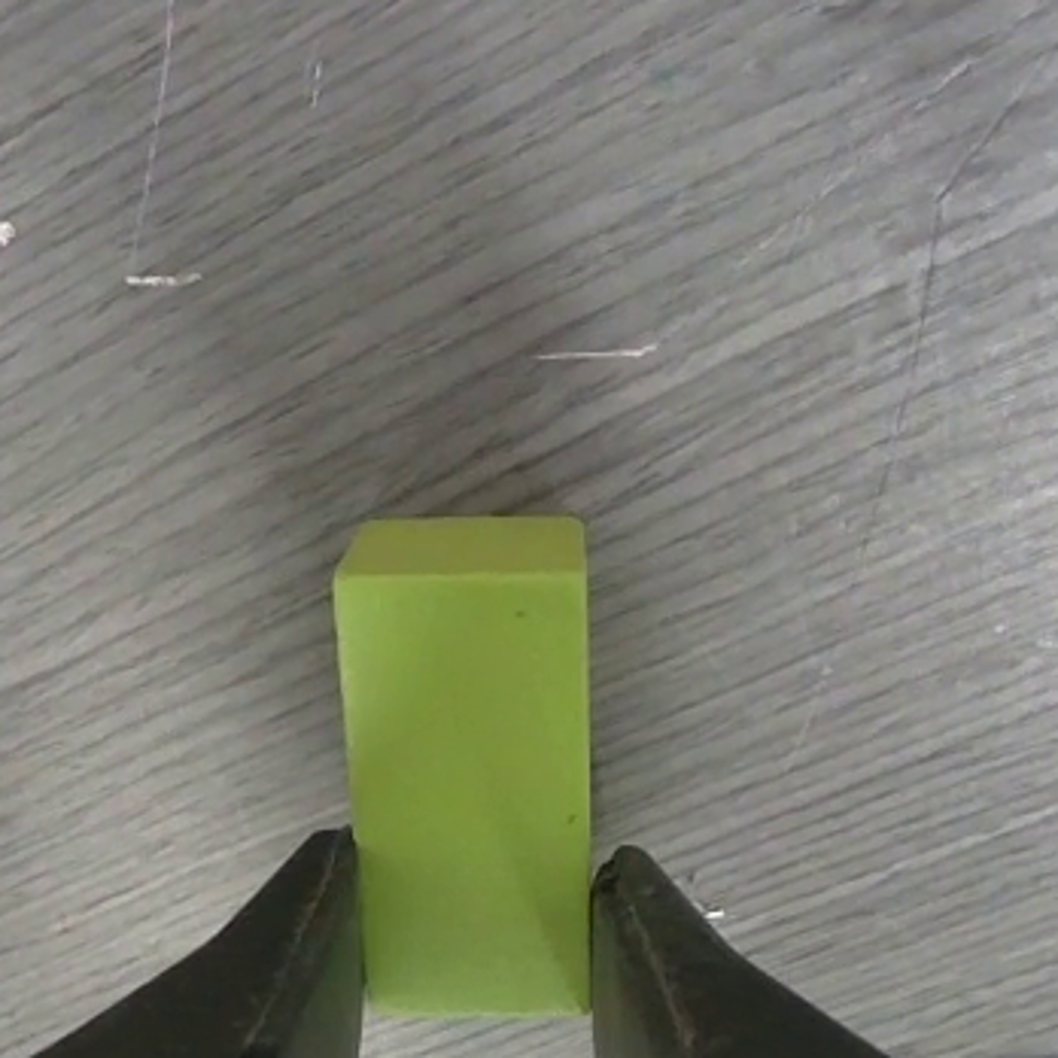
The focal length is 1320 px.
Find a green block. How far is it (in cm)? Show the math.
Pixel: (457, 588)
Edges: (351, 769), (588, 764)
Apparent size = sqrt((588 - 351)**2 + (769 - 764)**2) = 237 px
Physical size ~ 2.4 cm
Distance from the camera = focal length * physical size / apparent size = 1320 * 2.4 / 237 = 13.4 cm
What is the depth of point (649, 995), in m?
0.099
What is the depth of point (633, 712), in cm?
15.5
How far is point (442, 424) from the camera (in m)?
0.144
